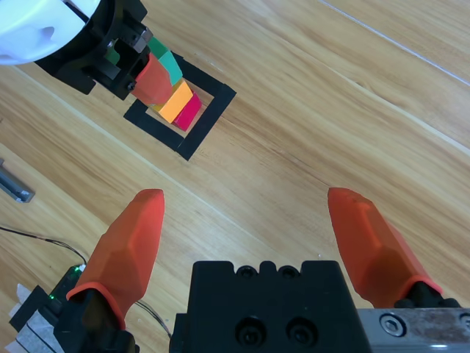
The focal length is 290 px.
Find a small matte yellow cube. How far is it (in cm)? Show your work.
Pixel: (172, 108)
Edges: (161, 115), (189, 87)
Apparent size = sqrt((189 - 161)^2 + (115 - 87)^2) = 40 px
Physical size ≈ 4.1 cm
Distance from the camera = focal length * physical size / apparent size = 290 * 4.1 / 40 = 29.7 cm
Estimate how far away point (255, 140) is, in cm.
34.2
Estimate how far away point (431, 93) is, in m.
0.330
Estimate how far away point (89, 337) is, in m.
0.077
